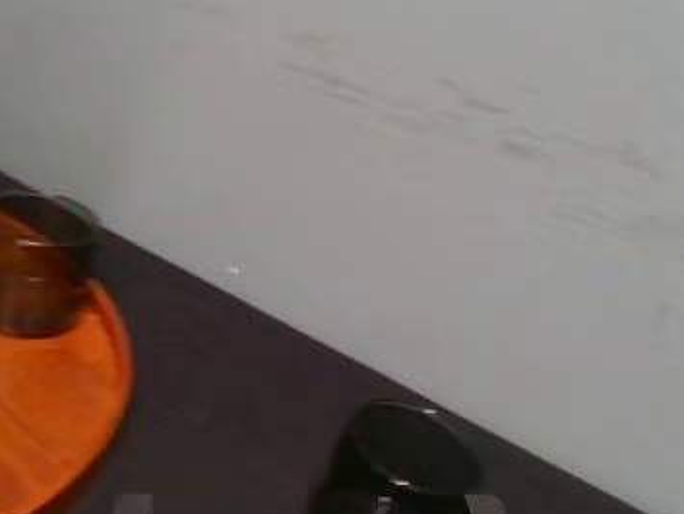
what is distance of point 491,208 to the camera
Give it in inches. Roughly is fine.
19

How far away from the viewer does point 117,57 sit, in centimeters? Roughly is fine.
54

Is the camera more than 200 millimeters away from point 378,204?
yes

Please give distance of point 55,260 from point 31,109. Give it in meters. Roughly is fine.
0.25

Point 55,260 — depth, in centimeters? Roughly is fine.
39

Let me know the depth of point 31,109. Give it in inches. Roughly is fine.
23

